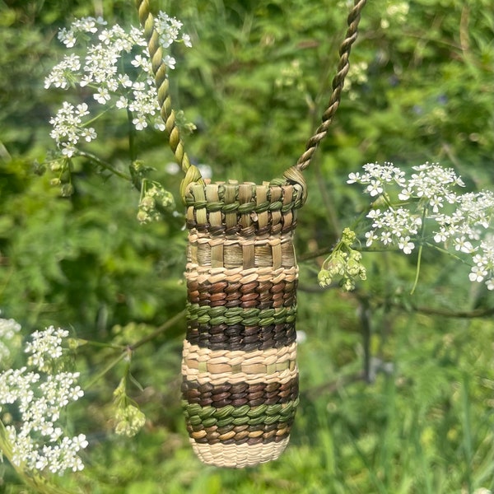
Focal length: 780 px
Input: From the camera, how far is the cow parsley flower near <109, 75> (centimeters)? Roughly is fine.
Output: 26cm
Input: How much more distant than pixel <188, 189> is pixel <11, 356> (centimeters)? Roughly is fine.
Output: 5cm
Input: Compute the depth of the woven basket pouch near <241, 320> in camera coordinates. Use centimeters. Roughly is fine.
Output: 26cm
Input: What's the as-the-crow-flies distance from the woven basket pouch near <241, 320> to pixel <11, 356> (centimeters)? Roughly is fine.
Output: 10cm
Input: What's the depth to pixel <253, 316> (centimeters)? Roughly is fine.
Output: 26cm
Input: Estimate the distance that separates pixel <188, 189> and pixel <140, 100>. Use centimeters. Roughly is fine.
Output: 4cm
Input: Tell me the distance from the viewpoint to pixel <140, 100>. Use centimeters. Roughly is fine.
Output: 26cm
